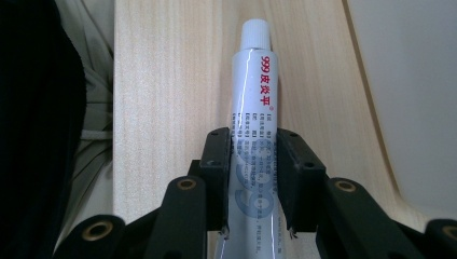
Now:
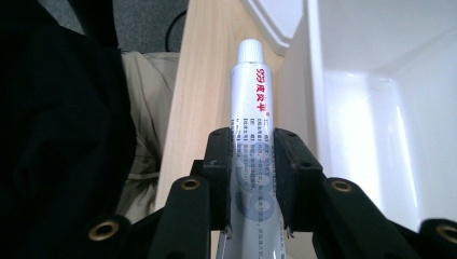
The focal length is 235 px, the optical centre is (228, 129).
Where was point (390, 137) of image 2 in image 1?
out of view
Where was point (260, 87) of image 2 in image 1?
moved
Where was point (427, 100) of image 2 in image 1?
out of view
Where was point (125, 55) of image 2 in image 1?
out of view
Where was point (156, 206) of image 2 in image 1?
[116, 164]
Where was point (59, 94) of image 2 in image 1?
out of view
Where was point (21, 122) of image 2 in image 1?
out of view
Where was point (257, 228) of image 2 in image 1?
moved
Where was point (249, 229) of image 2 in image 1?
moved
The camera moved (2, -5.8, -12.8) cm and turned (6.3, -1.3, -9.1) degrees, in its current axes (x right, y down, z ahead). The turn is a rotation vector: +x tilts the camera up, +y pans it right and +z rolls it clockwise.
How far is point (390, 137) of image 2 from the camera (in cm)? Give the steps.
Same point in image 1: out of view, so can't triangulate
Estimated depth ≈ 27.9 cm
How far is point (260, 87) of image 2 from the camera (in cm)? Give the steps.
Same point in image 1: it moved, so can't triangulate
Estimated depth ≈ 10.9 cm
